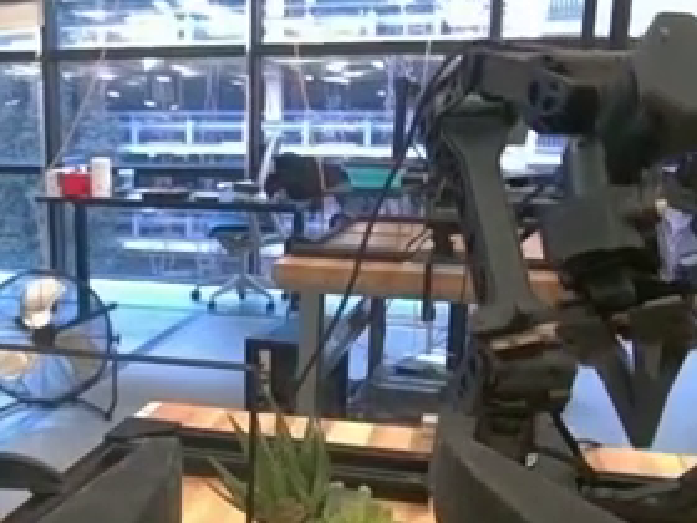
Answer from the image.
Q: Tell me how far into the scene the spot at <110, 489> sits, measured from the camera. Give it in feet.
A: Roughly 0.3 feet.
Q: From where the camera stands, is the spot at <38, 295> or the spot at <125, 175> closer?
A: The spot at <38, 295>.
Q: Range to the spot at <16, 170>? Give it in feet.
A: Roughly 15.7 feet.
Q: Estimate the true distance between the spot at <60, 320> and the spot at <16, 170>. Give it in feet.
A: Roughly 6.0 feet.
Q: What is the direct line distance between the spot at <38, 295> and the spot at <16, 342>? Give it in feet.
A: Roughly 0.8 feet.
